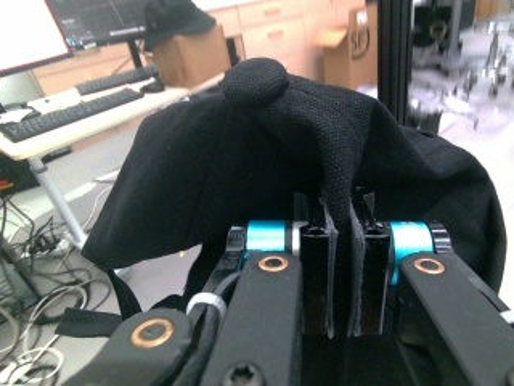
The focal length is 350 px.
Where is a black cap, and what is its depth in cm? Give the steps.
Pixel: (175, 18)
Edge pixels: (146, 25), (212, 25)
Size in pixels = 212 − 146 = 66 px
Actual size ≈ 23.4 cm
Depth = focal length × actual size ÷ size in pixels = 350 × 23.4 ÷ 66 = 124.1 cm
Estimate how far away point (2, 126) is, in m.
1.119
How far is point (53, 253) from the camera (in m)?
1.577
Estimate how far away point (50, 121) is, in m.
1.096
